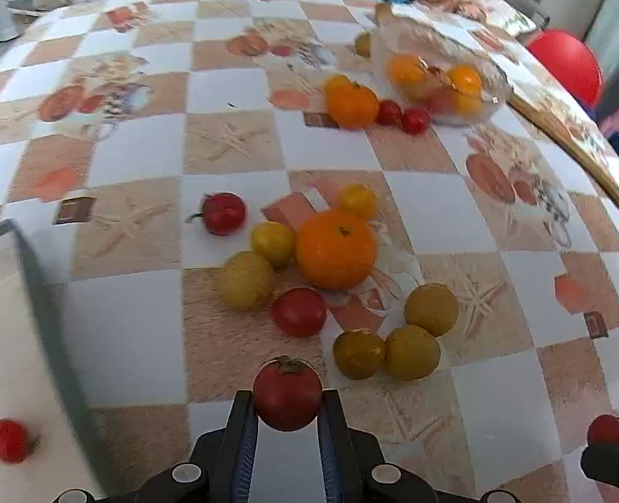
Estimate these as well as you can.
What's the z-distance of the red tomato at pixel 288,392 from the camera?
0.102 meters

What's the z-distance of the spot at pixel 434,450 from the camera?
0.147 meters

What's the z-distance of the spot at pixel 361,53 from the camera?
0.338 meters

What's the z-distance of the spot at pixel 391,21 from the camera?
0.293 meters

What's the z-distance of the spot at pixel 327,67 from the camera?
0.312 meters

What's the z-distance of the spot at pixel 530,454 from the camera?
0.151 meters

